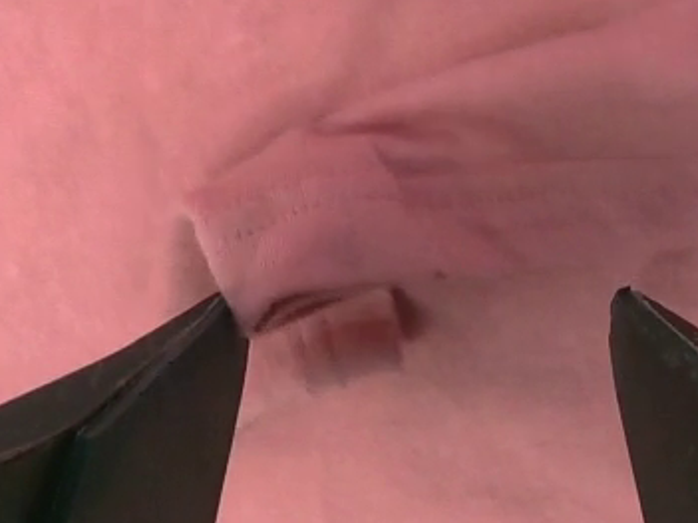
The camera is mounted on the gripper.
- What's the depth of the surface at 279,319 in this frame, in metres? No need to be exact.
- Depth: 0.16 metres.
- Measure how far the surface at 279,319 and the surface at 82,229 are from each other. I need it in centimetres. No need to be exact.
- approx 6 centimetres
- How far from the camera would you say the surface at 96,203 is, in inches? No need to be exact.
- Around 7 inches.
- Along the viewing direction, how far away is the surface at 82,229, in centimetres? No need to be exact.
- Somewhere near 18 centimetres.
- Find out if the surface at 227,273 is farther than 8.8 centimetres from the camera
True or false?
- true
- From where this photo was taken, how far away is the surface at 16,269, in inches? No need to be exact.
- Approximately 8 inches.
